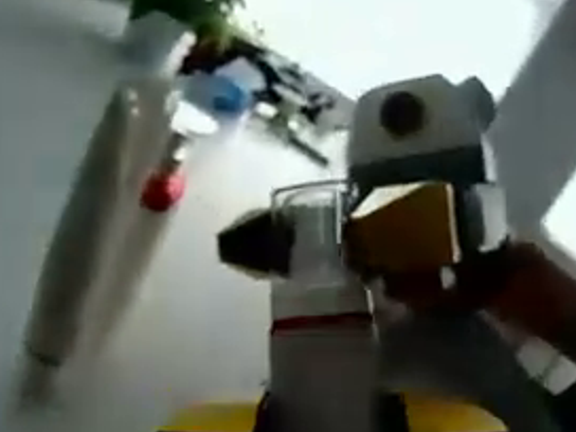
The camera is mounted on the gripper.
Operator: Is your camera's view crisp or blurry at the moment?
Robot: The view is blurry, with soft edges on most things.
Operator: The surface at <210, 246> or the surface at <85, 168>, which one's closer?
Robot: The surface at <85, 168>, I think.
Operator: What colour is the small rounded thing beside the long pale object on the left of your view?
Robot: Red
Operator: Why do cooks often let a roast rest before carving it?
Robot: Resting helps the meat hold on to more of its juices when it is cut.
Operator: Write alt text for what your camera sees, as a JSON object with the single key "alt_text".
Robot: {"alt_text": "Blurry wrist-camera view of robot hardware above a pale surface, with a long pale object on the left and greenery at the top"}
